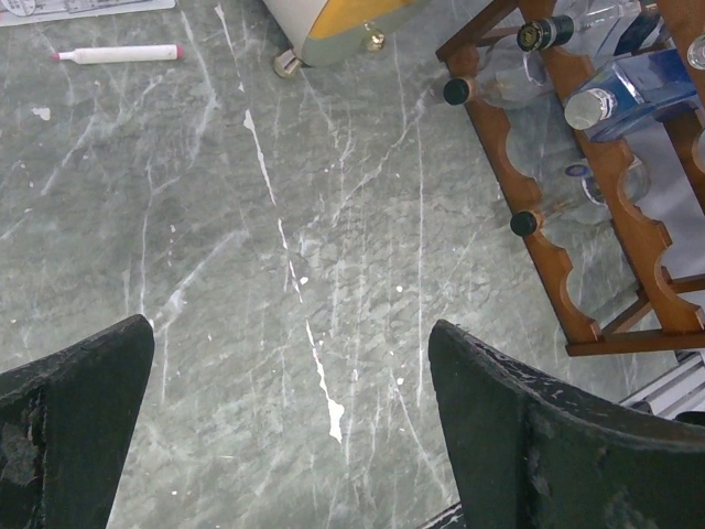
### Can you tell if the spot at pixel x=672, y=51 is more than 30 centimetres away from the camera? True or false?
True

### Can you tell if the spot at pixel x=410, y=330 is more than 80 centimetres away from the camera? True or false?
False

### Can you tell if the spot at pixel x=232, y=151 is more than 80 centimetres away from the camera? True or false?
False

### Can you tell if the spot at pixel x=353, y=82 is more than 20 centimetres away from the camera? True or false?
True

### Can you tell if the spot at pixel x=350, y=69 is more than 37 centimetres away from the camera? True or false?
True

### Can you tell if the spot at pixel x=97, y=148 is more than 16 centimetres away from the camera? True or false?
True

